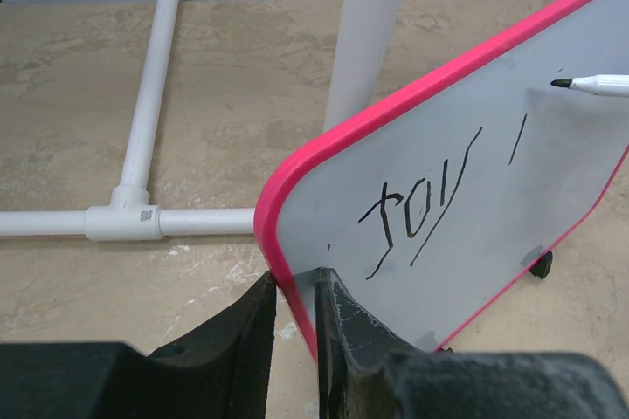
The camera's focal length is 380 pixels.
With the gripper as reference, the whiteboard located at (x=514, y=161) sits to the right.
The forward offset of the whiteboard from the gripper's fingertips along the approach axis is seven centimetres.
